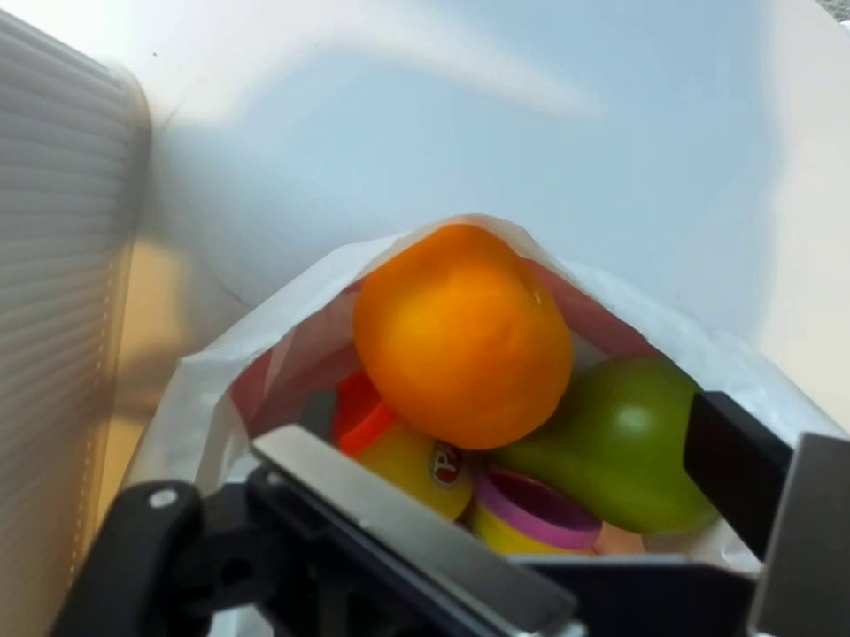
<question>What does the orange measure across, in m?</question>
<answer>0.060 m</answer>
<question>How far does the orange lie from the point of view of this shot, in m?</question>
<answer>0.186 m</answer>
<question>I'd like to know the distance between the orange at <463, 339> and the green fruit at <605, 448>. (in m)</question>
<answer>0.074 m</answer>
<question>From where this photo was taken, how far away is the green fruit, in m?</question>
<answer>0.221 m</answer>
